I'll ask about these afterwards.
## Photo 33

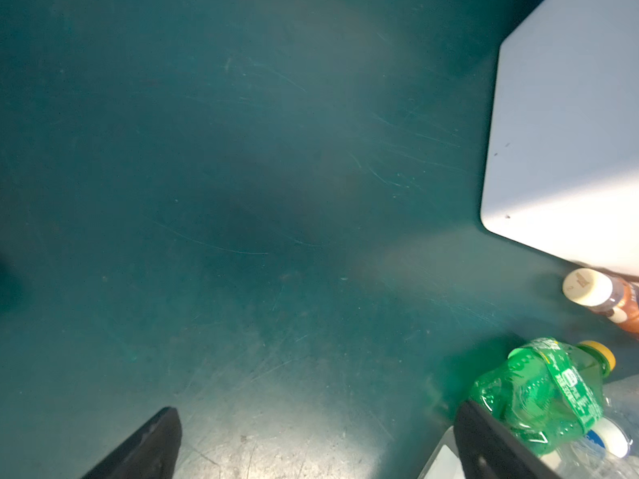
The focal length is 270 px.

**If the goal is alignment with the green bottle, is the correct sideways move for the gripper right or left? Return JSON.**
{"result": "right"}

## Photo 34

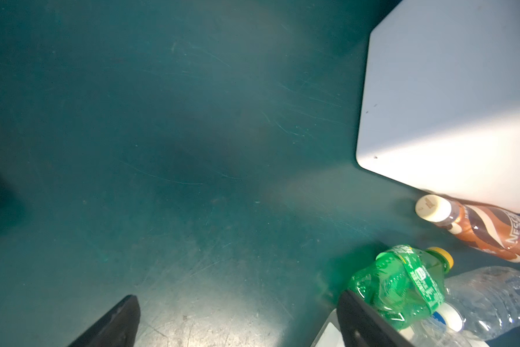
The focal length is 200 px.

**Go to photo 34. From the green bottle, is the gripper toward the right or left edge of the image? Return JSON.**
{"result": "left"}

